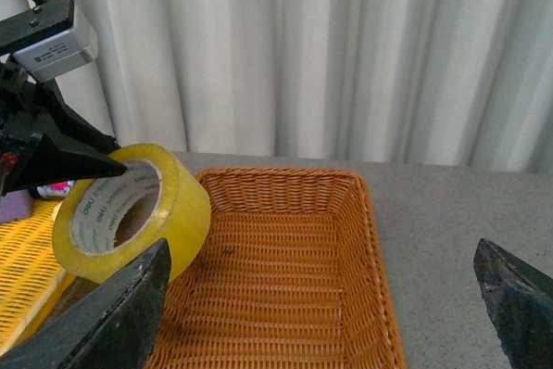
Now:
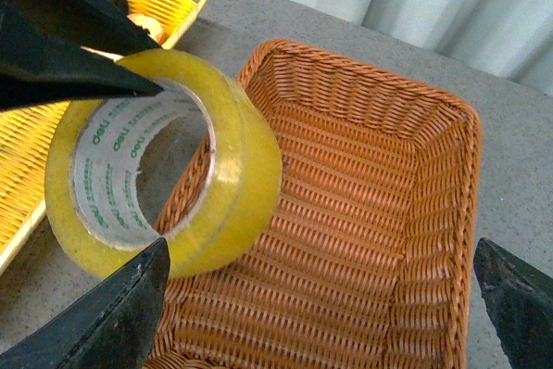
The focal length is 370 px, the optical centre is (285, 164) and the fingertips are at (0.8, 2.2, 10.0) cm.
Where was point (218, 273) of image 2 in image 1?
[190, 342]
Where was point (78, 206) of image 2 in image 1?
[77, 244]
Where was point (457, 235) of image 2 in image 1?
[368, 250]
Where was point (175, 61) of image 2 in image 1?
[132, 147]
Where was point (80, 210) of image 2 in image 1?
[78, 246]
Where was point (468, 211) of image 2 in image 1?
[371, 234]
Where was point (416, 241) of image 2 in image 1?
[347, 273]
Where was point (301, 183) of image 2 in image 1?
[248, 261]
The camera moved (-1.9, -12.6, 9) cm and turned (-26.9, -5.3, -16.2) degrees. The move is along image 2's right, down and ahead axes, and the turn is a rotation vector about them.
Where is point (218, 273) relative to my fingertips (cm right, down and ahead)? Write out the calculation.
Same point in image 1: (190, 342)
Lens distortion: small
With the camera's turn undone = (190, 342) rotated by (26.9, 5.3, 16.2) degrees = (215, 132)
Disparity in y = 132 - 273 = -141 px
Pixels from centre = 132 - 164 = -32 px
Depth = (focal length · move down - pixels from centre · move ahead) / disparity = (370 · (-12.6) - (-32) · 9) / (-141) = (-4662 - (-288)) / (-141) = -4374 / (-141) = 31.0 cm
Right of the camera = (x - centre x) · depth / focal length = (218 - 285) · 31.0 / 370 = -5.6 cm
Down from the camera = (y - centre y) · depth / focal length = (273 - 164) · 31.0 / 370 = 9.1 cm
Offset = (right, down, depth) - fingertips = (-5.6, 9.1, 31.0) - (0.8, 2.2, 10.0) = (-6.4, 6.9, 21.0) cm
Is that point where the fingertips would close? no
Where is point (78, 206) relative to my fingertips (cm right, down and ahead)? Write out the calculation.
Same point in image 1: (77, 244)
Lens distortion: small
With the camera's turn undone = (77, 244) rotated by (26.9, 5.3, 16.2) degrees = (123, 12)
Disparity in y = 12 - 206 = -194 px
Pixels from centre = 12 - 164 = -152 px
Depth = (focal length · move down - pixels from centre · move ahead) / disparity = (370 · (-12.6) - (-152) · 9) / (-194) = (-4662 - (-1368)) / (-194) = -3294 / (-194) = 17.0 cm
Right of the camera = (x - centre x) · depth / focal length = (78 - 285) · 17.0 / 370 = -9.5 cm
Down from the camera = (y - centre y) · depth / focal length = (206 - 164) · 17.0 / 370 = 1.9 cm
Offset = (right, down, depth) - fingertips = (-9.5, 1.9, 17.0) - (0.8, 2.2, 10.0) = (-10.3, -0.3, 7.0) cm
Is that point where the fingertips would close? no
